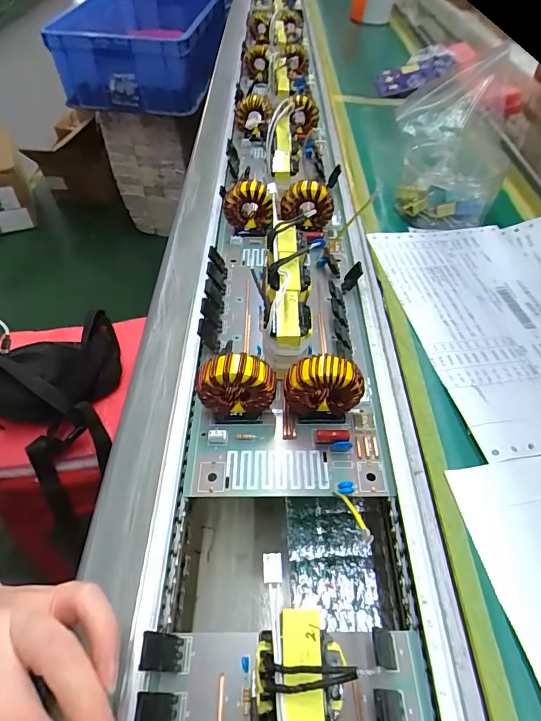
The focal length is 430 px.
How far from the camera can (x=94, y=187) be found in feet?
5.651

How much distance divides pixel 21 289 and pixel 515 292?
7.119 feet

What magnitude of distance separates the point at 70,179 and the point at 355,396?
190.7 centimetres

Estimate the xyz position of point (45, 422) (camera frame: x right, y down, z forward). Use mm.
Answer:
(-316, 87, 599)

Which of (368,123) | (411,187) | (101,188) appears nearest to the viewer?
(411,187)

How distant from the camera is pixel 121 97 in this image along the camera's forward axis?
126.6 centimetres

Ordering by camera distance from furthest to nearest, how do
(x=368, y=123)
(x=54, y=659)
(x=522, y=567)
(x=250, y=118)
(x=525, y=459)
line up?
(x=368, y=123) > (x=250, y=118) > (x=525, y=459) > (x=522, y=567) > (x=54, y=659)

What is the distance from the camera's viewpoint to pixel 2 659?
0.534 ft

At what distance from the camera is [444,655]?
0.207 m

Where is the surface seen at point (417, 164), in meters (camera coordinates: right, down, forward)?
(0.150, -0.201, 0.437)

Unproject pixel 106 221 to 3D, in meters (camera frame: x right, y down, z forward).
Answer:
(-0.701, -0.594, 1.823)

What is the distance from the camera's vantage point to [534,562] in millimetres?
229

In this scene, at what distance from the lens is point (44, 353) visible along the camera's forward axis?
1.916ft

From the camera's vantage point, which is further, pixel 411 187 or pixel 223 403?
pixel 411 187

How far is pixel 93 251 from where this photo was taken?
193.6 centimetres

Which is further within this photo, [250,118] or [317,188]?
[250,118]

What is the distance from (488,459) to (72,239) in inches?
81.32

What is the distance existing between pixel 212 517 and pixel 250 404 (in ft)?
0.421

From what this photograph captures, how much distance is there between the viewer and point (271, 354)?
0.306m

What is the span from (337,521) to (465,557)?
0.446 feet

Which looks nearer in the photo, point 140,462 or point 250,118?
point 140,462

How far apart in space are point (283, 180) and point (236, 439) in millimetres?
278

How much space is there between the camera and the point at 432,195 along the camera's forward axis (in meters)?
0.424
